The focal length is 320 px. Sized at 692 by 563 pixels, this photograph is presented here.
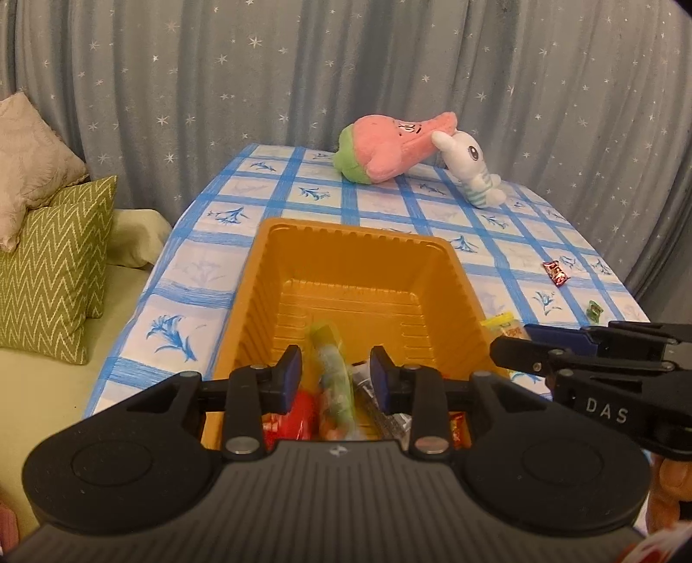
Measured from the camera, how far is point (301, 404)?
0.722 feet

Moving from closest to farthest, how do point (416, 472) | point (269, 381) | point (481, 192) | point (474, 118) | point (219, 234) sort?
point (416, 472) → point (269, 381) → point (219, 234) → point (481, 192) → point (474, 118)

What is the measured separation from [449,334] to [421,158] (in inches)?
16.25

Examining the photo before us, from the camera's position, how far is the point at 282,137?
30.21 inches

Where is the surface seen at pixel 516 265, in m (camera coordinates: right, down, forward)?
(0.285, -0.014, 0.459)

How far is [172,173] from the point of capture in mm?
810

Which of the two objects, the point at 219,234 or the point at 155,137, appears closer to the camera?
the point at 219,234

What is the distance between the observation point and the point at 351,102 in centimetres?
75.8

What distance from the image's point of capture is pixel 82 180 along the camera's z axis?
758mm

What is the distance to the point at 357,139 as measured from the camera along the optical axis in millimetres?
552

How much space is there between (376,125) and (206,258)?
389 mm

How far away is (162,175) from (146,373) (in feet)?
2.498

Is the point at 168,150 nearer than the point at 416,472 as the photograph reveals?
No

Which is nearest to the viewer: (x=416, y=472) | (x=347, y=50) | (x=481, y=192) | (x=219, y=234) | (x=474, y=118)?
(x=416, y=472)

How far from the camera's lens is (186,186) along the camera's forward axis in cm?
84.9

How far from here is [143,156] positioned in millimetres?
808

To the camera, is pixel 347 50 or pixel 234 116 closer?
pixel 347 50

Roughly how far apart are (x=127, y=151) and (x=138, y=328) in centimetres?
81.7

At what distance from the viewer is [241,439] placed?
0.062 m

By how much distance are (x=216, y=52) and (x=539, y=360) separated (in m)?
0.865

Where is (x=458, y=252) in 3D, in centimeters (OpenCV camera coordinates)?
(18.0, -3.2, 45.9)

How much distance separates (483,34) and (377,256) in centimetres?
71.2

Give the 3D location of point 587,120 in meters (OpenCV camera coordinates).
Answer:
(0.762, -0.468, 0.674)
